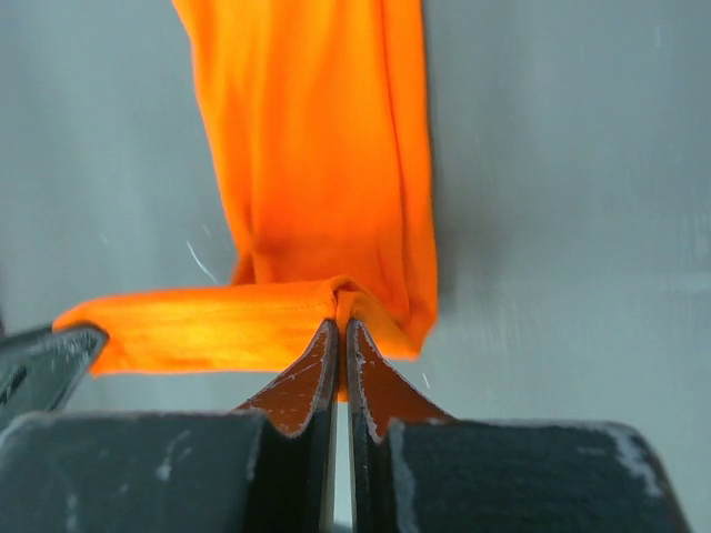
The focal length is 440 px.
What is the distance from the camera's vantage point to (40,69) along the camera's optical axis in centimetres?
37.6

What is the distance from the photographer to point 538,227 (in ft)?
0.693

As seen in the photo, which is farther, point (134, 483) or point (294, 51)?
point (294, 51)

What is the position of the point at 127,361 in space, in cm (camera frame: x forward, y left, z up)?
(21.8, 11.5, -4.6)

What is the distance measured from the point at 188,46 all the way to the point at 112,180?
0.137 m

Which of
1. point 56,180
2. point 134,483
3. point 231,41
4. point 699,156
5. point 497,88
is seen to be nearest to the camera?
point 134,483

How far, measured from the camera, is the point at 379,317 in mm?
177

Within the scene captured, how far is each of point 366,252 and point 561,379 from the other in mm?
120

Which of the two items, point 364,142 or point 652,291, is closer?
point 652,291

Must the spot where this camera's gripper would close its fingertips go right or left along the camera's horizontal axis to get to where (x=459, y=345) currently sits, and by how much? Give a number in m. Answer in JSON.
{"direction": "right", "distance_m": 0.062}

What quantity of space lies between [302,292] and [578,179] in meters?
0.137

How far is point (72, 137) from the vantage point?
374mm

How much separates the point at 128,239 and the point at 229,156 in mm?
159

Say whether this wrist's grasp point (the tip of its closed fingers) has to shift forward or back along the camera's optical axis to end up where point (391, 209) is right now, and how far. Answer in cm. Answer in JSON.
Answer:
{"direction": "forward", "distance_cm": 7.8}

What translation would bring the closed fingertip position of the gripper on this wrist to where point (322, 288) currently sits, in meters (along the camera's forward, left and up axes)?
(0.010, 0.008, 0.014)

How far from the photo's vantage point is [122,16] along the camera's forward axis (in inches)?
12.39

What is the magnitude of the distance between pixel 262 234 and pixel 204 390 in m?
0.173

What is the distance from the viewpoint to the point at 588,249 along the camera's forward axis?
20.3cm

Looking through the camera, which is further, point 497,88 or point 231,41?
point 231,41

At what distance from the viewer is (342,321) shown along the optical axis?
14.7 cm

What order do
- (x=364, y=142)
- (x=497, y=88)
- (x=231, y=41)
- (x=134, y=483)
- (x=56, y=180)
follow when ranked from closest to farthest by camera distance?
(x=134, y=483) → (x=497, y=88) → (x=364, y=142) → (x=231, y=41) → (x=56, y=180)

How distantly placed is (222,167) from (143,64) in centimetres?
12.1

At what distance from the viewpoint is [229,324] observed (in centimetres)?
18.1

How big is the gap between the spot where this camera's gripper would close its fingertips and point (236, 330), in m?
0.056

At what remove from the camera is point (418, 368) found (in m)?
0.260

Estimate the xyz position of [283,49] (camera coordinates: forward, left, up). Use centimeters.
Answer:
(23.6, 3.9, 12.1)

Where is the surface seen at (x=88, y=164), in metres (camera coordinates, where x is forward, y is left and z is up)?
(0.372, 0.231, 0.091)
